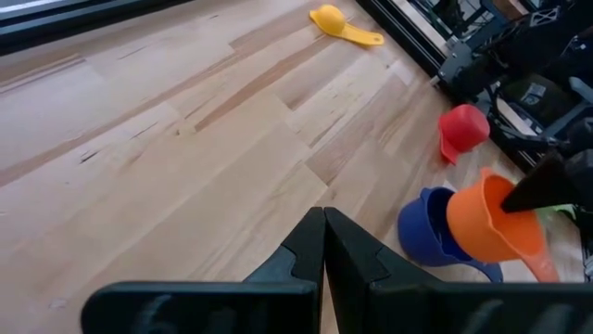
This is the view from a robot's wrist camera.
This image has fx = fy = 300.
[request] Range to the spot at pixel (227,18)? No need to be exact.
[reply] approx. 381 mm
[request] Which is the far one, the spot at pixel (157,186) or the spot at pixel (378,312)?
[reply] the spot at pixel (157,186)
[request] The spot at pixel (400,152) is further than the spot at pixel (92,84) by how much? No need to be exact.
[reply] approx. 167 mm
